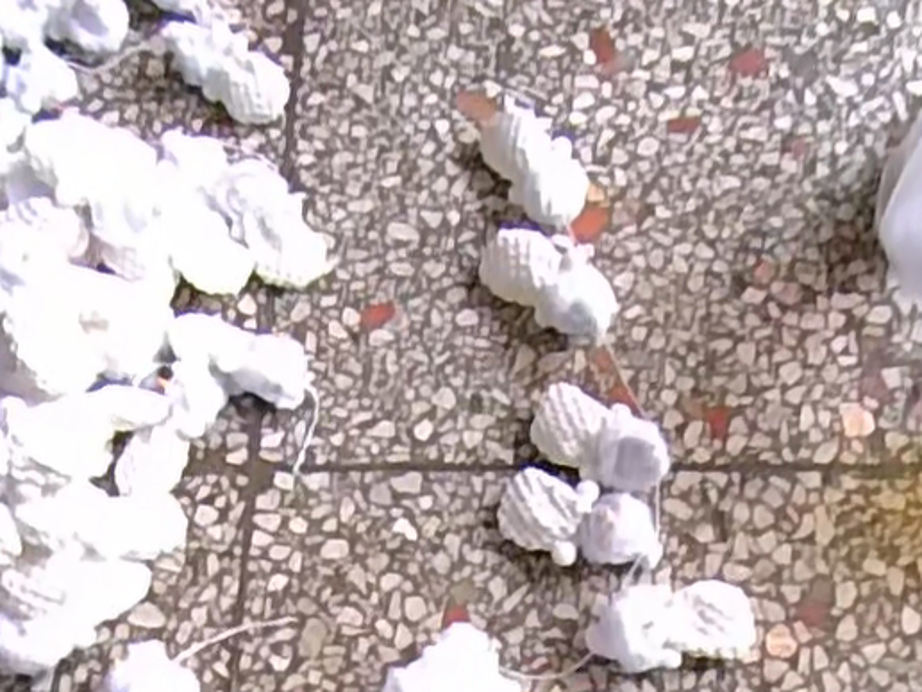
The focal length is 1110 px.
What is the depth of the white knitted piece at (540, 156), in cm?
71.5
